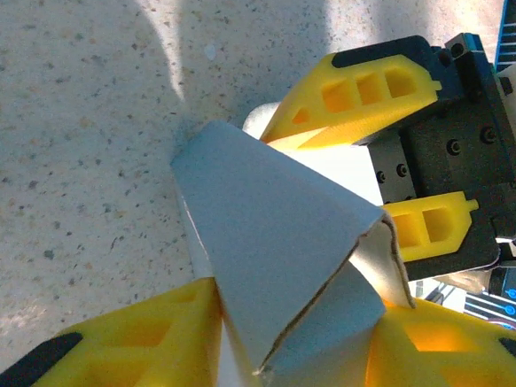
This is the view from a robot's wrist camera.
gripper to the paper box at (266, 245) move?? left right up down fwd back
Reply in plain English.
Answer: The hand-frame displacement from the fingertips to the paper box at (266, 245) is 0.5 cm to the left, 2.7 cm up and 1.0 cm back.
